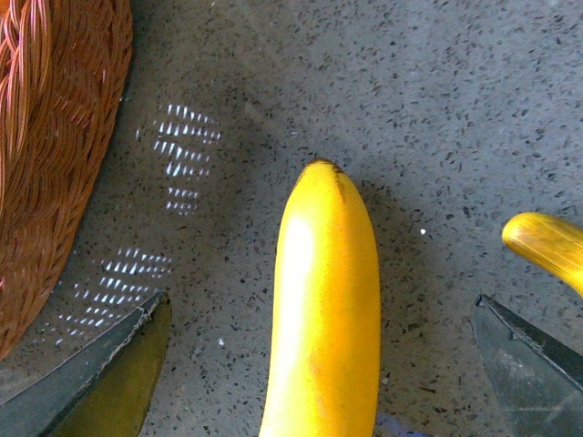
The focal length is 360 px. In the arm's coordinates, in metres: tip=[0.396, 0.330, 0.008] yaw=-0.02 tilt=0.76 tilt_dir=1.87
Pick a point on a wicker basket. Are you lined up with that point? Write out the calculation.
Wicker basket: at (66, 49)
Where the gripper would land if it went straight down: (331, 302)
Offset right in the picture: about -0.099 m
Offset up in the picture: about 0.095 m
Picture right, in the arm's axes = (cos(yaw), sin(yaw)) = (cos(-0.02), sin(-0.02)) = (1.000, -0.020)
Picture up, in the arm's axes = (-sin(yaw), cos(yaw)) = (0.020, 1.000)
Move = offset right * picture right + offset up * picture up = -0.099 * (1.000, -0.020) + 0.095 * (0.020, 1.000) = (-0.097, 0.097) m
Target = tip + move = (0.396, 0.330) + (-0.097, 0.097) = (0.299, 0.427) m
Length of the move = sqrt((-0.097)^2 + 0.097^2) = 0.137 m
Lined up (within 0.02 m)? 0.137 >= 0.02, so no
